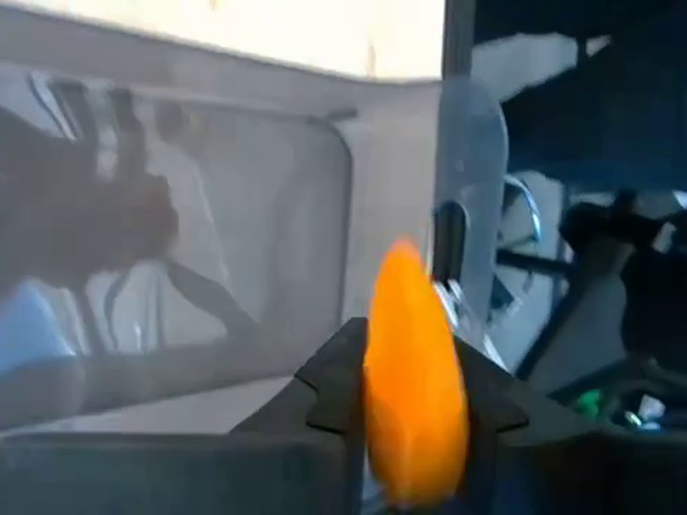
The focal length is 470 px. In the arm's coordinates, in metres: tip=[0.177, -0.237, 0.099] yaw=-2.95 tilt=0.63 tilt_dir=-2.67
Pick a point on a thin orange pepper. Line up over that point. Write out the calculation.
Thin orange pepper: pixel (415, 375)
Spot straight below the gripper: (231, 268)
Gap right in the image ≈ -0.022 m (measured in the arm's xy plane; from this camera angle, the point appears right of the landing spot)
Gap up in the image ≈ 0.008 m (measured in the arm's xy plane; from this camera angle, the point appears below the landing spot)
Image right, in the arm's axes = (cos(yaw), sin(yaw)) = (cos(-2.95), sin(-2.95)) = (-0.982, -0.190)
Image up, in the arm's axes = (-sin(yaw), cos(yaw)) = (0.190, -0.982)
Move = gap right × image right + gap up × image up = -0.022 × (-0.982, -0.190) + 0.008 × (0.190, -0.982) = (0.023, -0.004) m
Target = tip + move = (0.177, -0.237) + (0.023, -0.004) = (0.200, -0.241) m
Distance to move = √(0.023² + (-0.004)²) = 0.023 m
Lined up to begin with (within 0.02 m)? 0.023 ≥ 0.02, so no
